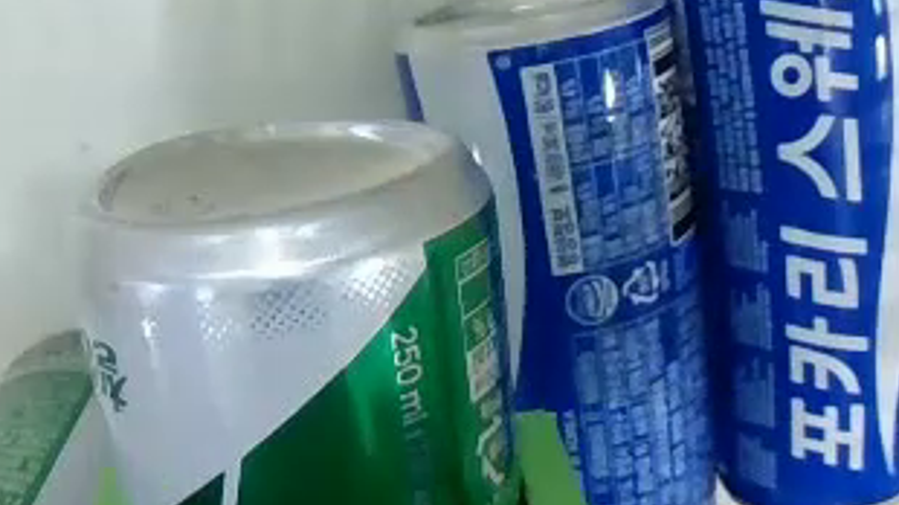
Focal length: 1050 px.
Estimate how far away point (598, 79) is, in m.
0.174
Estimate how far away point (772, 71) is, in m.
0.171
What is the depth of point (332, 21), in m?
0.221
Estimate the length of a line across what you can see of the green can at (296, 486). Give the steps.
Physical size: about 4.5 cm
Endpoints: (130, 504), (511, 463)
Size in the image = sqrt((511 - 130)^2 + (504 - 463)^2) = 383 px
